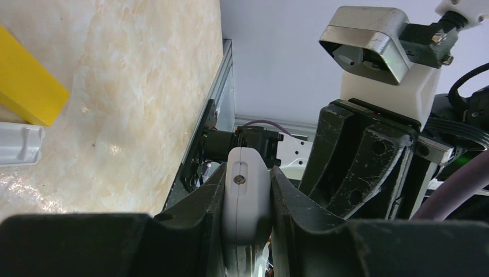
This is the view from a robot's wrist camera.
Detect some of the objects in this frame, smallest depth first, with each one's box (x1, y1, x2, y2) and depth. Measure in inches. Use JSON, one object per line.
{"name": "yellow box", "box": [0, 26, 69, 126], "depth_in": 5.1}
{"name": "white plastic tray", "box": [0, 122, 44, 167], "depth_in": 5.6}

